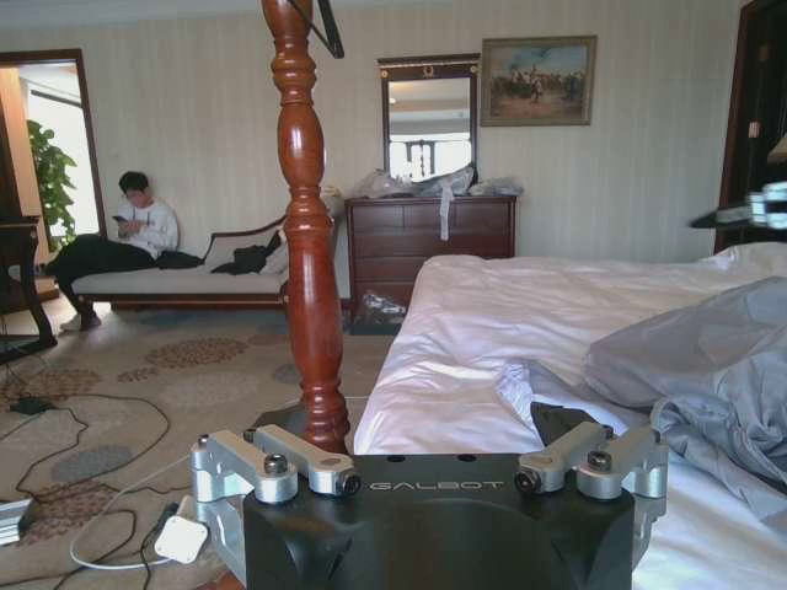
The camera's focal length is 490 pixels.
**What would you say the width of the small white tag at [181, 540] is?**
I'd estimate 10.5 cm.

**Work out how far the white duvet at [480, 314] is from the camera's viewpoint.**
Around 97.2 cm.

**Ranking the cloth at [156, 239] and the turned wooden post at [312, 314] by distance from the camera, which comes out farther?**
The cloth is the more distant one.

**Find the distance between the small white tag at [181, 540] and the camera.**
It's about 117.9 cm away.

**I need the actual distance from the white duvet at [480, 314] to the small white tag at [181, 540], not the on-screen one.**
91.6 cm

